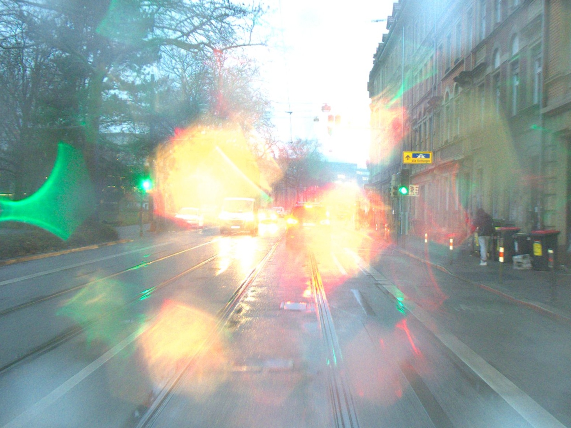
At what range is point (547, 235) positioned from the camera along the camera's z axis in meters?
16.5

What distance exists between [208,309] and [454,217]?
21345mm

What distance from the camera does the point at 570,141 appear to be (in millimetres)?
16712

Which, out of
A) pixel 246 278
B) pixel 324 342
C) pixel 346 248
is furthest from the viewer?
pixel 346 248

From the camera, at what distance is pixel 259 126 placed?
55.9m

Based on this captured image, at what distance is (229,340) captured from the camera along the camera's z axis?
24.6 ft

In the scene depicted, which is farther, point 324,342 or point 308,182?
point 308,182

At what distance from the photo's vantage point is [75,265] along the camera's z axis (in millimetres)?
16680

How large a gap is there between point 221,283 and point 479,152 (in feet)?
60.5

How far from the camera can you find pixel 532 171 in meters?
19.3

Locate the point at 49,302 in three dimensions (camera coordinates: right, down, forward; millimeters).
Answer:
(-3679, 1319, 10094)

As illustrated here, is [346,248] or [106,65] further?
[346,248]

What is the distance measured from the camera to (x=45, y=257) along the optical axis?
18.9 meters

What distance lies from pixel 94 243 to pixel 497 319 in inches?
698

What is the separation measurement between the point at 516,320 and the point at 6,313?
24.3ft

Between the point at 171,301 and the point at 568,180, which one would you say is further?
the point at 568,180

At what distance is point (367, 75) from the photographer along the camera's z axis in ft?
92.7

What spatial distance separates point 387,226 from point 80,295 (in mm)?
26234

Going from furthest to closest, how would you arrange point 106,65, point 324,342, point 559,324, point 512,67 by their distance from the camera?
point 106,65 → point 512,67 → point 559,324 → point 324,342

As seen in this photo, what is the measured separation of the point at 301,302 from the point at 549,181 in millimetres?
10175

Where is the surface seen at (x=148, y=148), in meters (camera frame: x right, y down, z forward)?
(-10.23, -4.70, 47.92)

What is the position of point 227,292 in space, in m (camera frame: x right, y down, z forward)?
(-1.06, 1.37, 11.64)

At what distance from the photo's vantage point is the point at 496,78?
2318 cm
